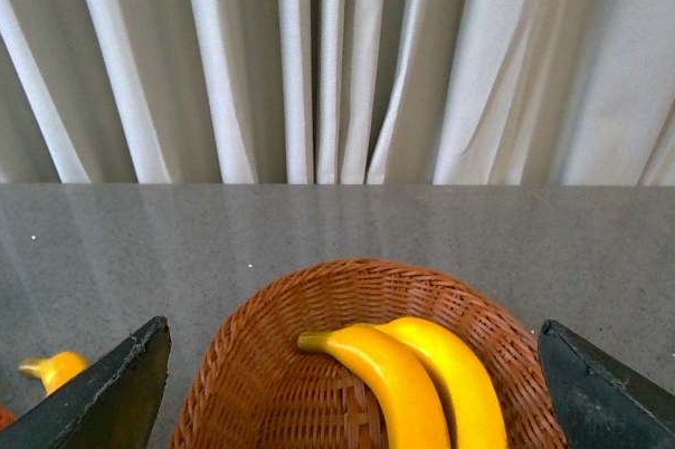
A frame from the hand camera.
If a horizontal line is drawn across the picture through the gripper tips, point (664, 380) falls below it.
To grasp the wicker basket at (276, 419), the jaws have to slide left.
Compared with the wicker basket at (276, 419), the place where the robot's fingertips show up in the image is higher.
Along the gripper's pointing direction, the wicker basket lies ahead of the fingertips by 14 cm.
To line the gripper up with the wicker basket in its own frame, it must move 21 cm down.
